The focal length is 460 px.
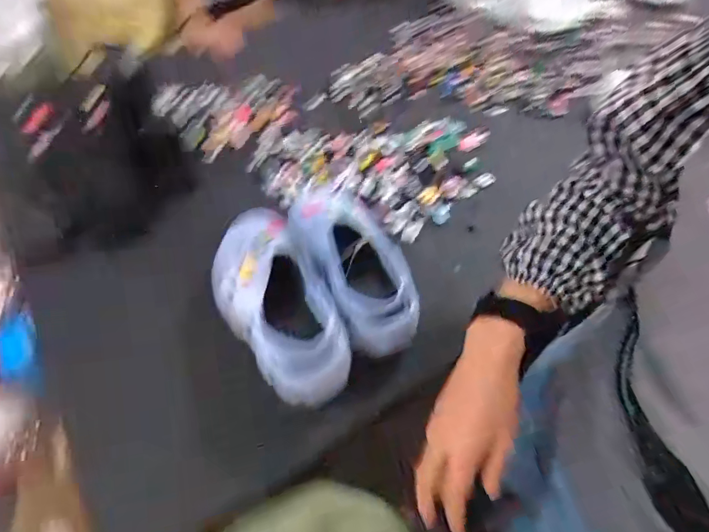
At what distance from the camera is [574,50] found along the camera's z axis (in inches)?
41.60

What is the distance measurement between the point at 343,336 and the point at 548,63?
0.877 m

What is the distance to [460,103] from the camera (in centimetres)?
93.7

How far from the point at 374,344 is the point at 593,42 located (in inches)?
38.54

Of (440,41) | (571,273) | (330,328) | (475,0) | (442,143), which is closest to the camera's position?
(571,273)

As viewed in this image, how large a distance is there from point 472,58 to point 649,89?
2.702 ft

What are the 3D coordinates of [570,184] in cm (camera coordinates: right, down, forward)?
(18.6, -7.0, 39.5)

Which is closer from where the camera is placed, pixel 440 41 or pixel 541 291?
pixel 541 291

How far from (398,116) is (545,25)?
0.731 m

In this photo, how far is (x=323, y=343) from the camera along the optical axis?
1.572ft

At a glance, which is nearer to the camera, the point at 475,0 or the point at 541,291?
the point at 541,291

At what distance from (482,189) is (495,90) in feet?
1.074

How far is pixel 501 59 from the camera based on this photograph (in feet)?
3.399

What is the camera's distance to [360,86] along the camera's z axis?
3.118 ft

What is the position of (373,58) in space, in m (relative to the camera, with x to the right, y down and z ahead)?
(0.043, -0.459, 1.011)

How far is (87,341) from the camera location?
592 millimetres

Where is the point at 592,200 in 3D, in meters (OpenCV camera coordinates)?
(0.195, -0.053, 0.376)

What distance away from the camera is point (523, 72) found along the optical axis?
100.4cm

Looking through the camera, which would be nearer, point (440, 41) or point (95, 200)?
point (95, 200)

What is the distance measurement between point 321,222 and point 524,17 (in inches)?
41.79

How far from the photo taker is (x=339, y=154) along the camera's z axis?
80.8cm

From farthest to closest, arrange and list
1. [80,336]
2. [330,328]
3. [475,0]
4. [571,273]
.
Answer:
1. [475,0]
2. [80,336]
3. [330,328]
4. [571,273]

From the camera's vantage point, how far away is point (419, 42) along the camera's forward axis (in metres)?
1.070
